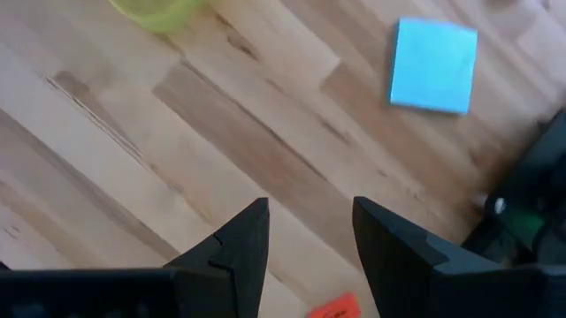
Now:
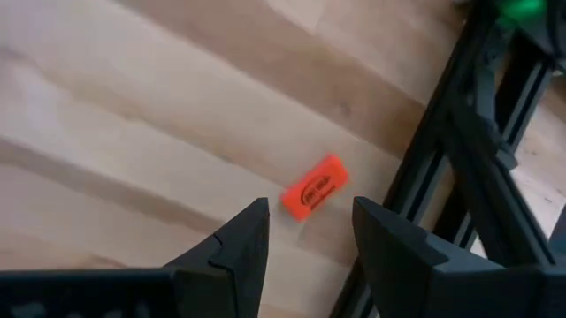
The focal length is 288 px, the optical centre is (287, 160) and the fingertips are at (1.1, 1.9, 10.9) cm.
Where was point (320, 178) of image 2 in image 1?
[338, 309]
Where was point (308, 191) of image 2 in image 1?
[328, 316]
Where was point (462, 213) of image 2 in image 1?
out of view
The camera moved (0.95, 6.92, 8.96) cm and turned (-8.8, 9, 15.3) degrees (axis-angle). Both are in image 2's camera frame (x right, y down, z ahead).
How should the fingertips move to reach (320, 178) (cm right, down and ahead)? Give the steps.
In image 1: (338, 309)
Lens distortion: small
Corrected for the turn = (338, 309) rotated by (8.8, -9, -15.3) degrees = (320, 243)
Disparity in y = 243 − 178 = 65 px
Pixels from centre = 243 − 160 = 83 px
Depth = (focal length × move down − pixels from centre × move ahead) / disparity = (288 × 6.92 − 83 × 8.96) / 65 = (1992.96 − 743.68) / 65 = 1249.28 / 65 = 19.2 cm
Right of the camera = (x − centre x) × depth / focal length = (320 − 287) × 19.2 / 288 = 2.2 cm
Down from the camera = (y − centre y) × depth / focal length = (178 − 160) × 19.2 / 288 = 1.2 cm
Offset = (right, down, depth) − fingertips = (2.2, 1.2, 19.2) − (1.1, 1.9, 10.9) = (1.1, -0.7, 8.3) cm
Between the fingers? no
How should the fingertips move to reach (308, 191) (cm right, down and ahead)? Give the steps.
In image 1: (328, 316)
Lens distortion: small
Corrected for the turn = (328, 316) rotated by (8.8, -9, -15.3) degrees = (313, 252)
Disparity in y = 252 − 191 = 61 px
Pixels from centre = 252 − 160 = 92 px
Depth = (focal length × move down − pixels from centre × move ahead) / disparity = (288 × 6.92 − 92 × 8.96) / 61 = (1992.96 − 824.32) / 61 = 1168.64 / 61 = 19.2 cm
Right of the camera = (x − centre x) × depth / focal length = (308 − 287) × 19.2 / 288 = 1.4 cm
Down from the camera = (y − centre y) × depth / focal length = (191 − 160) × 19.2 / 288 = 2.1 cm
Offset = (right, down, depth) − fingertips = (1.4, 2.1, 19.2) − (1.1, 1.9, 10.9) = (0.3, 0.2, 8.3) cm
Between the fingers? no
